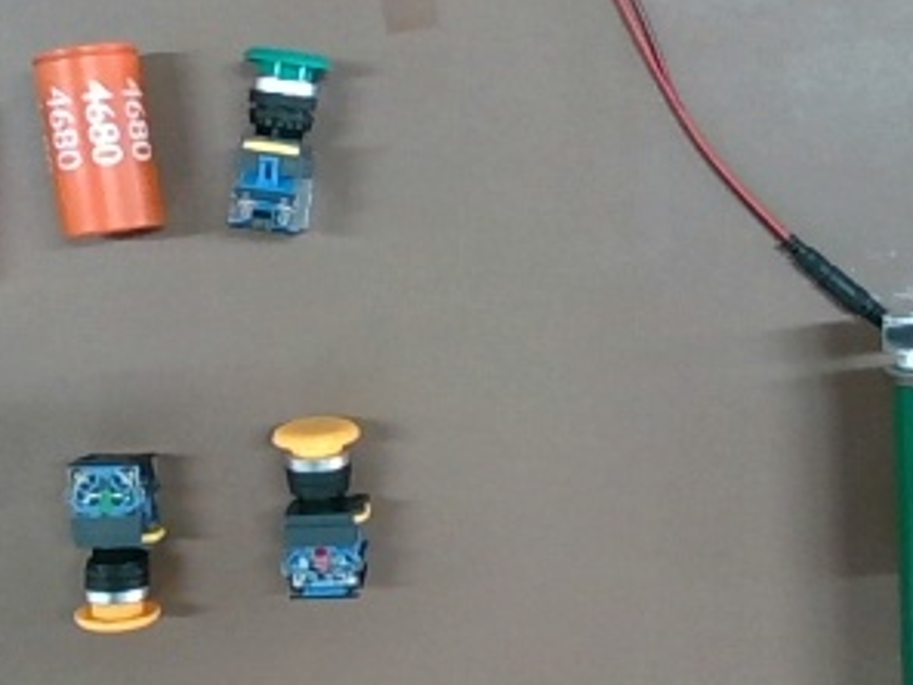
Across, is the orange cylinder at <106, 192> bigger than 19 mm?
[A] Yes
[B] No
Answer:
A
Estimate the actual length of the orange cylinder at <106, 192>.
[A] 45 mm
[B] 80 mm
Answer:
B
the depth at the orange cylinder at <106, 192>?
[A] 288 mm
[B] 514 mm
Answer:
B
